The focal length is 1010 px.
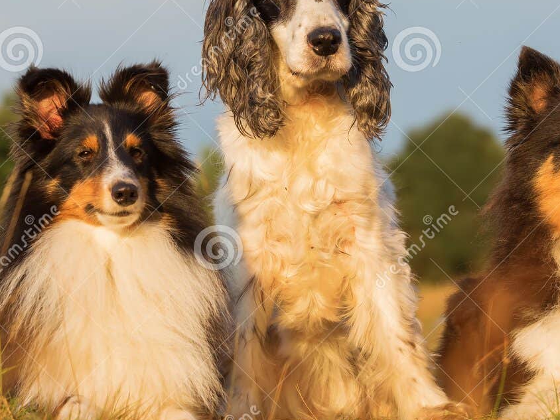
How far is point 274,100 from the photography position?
5410 mm

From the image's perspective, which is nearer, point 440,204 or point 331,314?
point 331,314

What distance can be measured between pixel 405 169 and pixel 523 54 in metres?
11.6

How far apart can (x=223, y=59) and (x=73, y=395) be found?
1.99 meters

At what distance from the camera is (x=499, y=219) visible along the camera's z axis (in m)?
5.79

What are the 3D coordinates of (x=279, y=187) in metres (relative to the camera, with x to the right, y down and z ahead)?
(0.00, -0.12, 5.42)

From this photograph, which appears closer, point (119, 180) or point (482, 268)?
point (119, 180)

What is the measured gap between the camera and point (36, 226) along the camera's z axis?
16.9 ft

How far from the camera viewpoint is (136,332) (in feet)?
17.1

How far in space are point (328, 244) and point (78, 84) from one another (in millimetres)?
1565

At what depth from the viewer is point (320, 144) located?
5466 millimetres

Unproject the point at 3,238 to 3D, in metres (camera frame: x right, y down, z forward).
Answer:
(-1.43, 0.15, 5.30)

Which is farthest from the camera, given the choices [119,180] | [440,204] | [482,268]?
[440,204]

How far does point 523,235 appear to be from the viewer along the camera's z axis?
220 inches

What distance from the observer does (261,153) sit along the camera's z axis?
547 centimetres

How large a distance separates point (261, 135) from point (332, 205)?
54 centimetres

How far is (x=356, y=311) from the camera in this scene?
5.59m

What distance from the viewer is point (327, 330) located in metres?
5.74

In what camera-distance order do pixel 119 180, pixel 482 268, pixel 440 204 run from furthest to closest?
pixel 440 204
pixel 482 268
pixel 119 180

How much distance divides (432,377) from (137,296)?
5.52 feet

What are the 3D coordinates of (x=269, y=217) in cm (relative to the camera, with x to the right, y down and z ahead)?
(-5, 4, 545)

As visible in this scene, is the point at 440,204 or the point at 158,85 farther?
the point at 440,204

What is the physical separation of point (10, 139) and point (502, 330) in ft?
9.34
